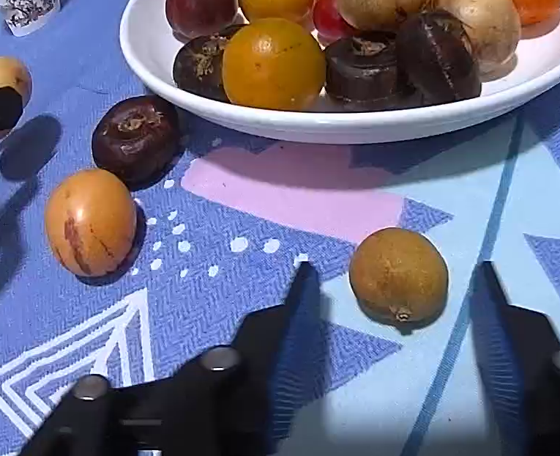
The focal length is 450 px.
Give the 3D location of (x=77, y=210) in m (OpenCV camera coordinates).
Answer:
(-0.072, -0.004, 0.149)

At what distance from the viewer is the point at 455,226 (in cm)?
14.7

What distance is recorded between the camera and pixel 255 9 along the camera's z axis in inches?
7.96

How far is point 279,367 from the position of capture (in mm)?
86

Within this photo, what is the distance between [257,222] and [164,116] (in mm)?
62

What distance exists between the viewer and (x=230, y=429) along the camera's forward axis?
7.4cm

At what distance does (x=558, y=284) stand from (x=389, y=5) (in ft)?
0.385

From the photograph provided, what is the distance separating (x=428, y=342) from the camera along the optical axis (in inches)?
5.00

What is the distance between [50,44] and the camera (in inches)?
11.65

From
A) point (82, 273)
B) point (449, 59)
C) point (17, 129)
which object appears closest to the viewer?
point (449, 59)

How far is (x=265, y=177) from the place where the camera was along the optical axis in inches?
6.96

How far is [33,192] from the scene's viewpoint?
0.666 feet

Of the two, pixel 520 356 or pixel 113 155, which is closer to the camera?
pixel 520 356

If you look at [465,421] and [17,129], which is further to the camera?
[17,129]

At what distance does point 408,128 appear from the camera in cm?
13.6

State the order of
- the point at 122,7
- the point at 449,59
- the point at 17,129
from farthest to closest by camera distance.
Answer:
the point at 122,7 → the point at 17,129 → the point at 449,59

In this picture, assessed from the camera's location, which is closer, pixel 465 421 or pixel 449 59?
pixel 465 421

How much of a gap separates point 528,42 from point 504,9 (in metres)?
0.044

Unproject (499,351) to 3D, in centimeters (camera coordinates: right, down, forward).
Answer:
(4.4, 2.8, 8.5)

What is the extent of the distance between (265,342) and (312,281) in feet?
0.096

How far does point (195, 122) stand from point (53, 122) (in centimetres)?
9.7

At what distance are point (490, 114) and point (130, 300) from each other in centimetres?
14.2

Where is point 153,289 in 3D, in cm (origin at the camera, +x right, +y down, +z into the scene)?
(-4.6, 2.3, 15.8)
